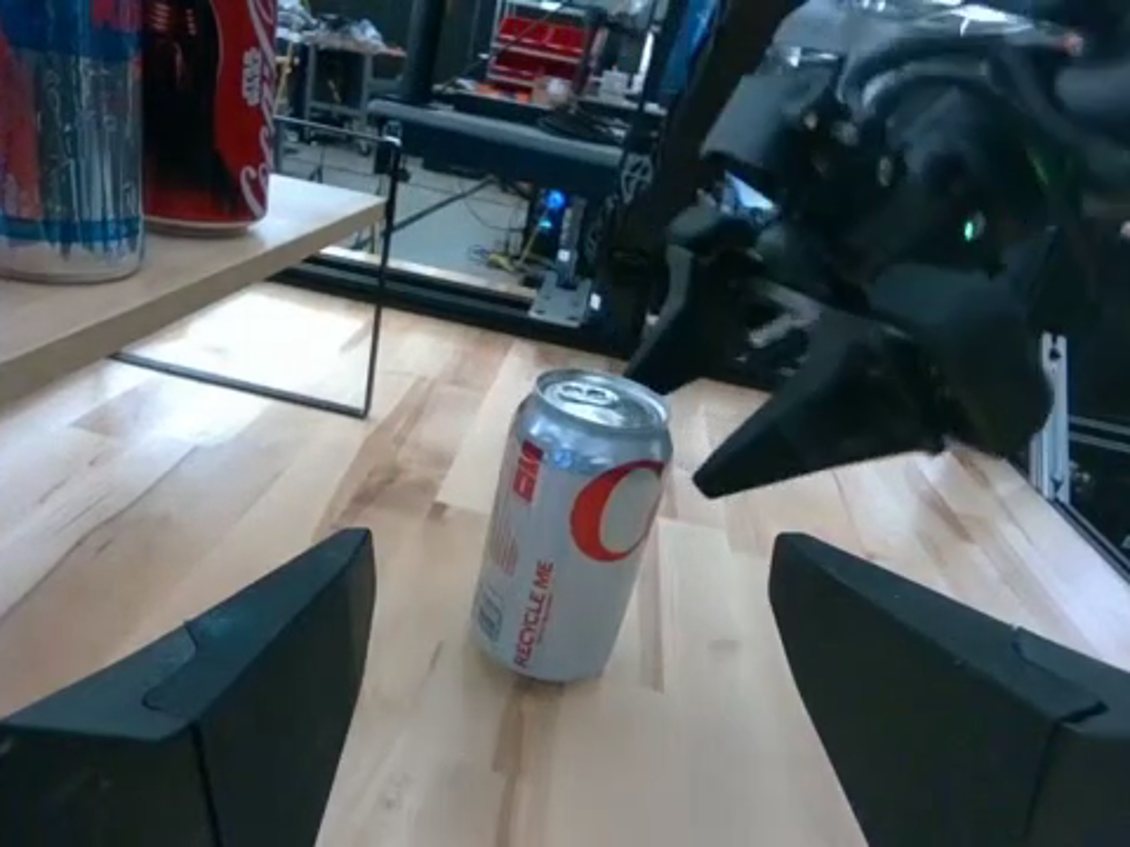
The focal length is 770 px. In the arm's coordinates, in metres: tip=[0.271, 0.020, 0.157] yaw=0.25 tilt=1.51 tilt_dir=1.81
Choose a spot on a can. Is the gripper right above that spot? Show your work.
Can: pixel (568, 530)
Spot straight below the gripper: below the picture
Gap right in the picture ~ 0.028 m
Gap up in the picture ~ 0.152 m
Picture right, in the arm's axes = (cos(yaw), sin(yaw)) = (cos(0.25), sin(0.25)) = (0.969, 0.247)
Picture up, in the arm's axes = (-sin(yaw), cos(yaw)) = (-0.247, 0.969)
Move = gap right * picture right + gap up * picture up = 0.028 * (0.969, 0.247) + 0.152 * (-0.247, 0.969) = (-0.010, 0.154) m
Target = tip + move = (0.271, 0.020) + (-0.010, 0.154) = (0.261, 0.174) m
Length of the move = sqrt((-0.010)**2 + 0.154**2) = 0.154 m
Lined up (within 0.02 m)? 0.154 >= 0.02, so no
